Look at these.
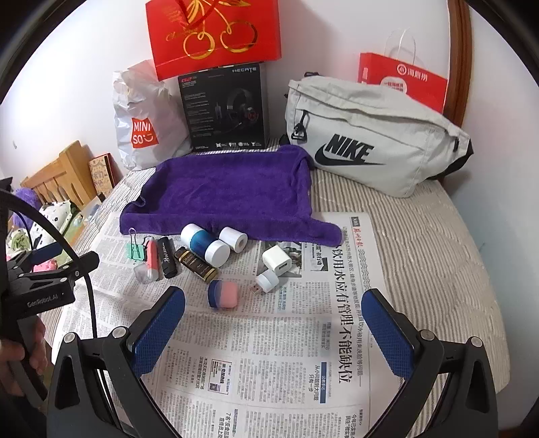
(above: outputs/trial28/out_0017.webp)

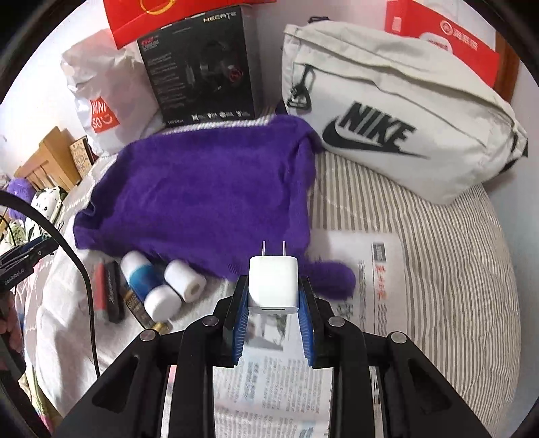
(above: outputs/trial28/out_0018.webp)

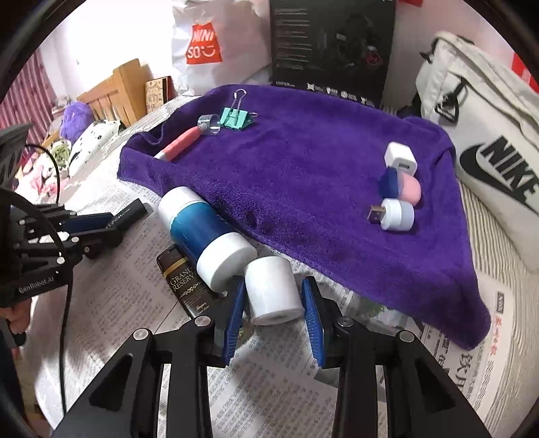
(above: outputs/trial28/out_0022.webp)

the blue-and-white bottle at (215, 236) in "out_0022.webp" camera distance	11.1 cm
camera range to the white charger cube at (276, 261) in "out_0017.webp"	25.9 cm
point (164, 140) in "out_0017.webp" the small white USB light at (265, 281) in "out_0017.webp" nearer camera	the small white USB light at (265, 281) in "out_0017.webp"
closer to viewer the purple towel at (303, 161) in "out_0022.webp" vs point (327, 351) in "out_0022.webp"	point (327, 351) in "out_0022.webp"
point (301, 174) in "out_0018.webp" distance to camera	22.4 cm
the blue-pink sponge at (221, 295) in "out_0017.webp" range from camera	23.5 cm
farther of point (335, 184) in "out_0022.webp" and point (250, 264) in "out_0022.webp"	point (335, 184) in "out_0022.webp"
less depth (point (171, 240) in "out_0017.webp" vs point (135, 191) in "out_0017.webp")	point (171, 240) in "out_0017.webp"
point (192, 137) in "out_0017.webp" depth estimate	50.7 cm
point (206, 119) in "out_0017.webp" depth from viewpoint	46.6 cm
